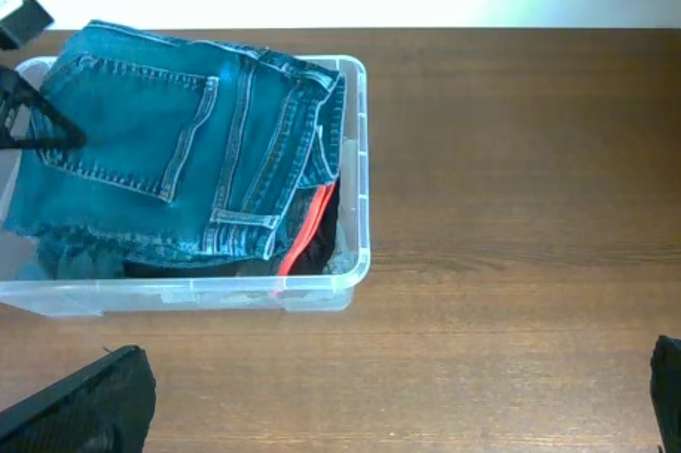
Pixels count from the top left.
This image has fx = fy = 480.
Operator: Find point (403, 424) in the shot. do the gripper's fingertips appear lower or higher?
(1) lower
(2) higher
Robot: 2
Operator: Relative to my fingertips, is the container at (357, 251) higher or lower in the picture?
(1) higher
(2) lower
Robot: 1
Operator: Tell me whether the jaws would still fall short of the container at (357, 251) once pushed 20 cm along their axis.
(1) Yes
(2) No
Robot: 1
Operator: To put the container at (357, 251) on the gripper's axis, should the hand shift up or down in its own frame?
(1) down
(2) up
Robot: 1
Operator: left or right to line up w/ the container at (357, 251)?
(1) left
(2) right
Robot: 1
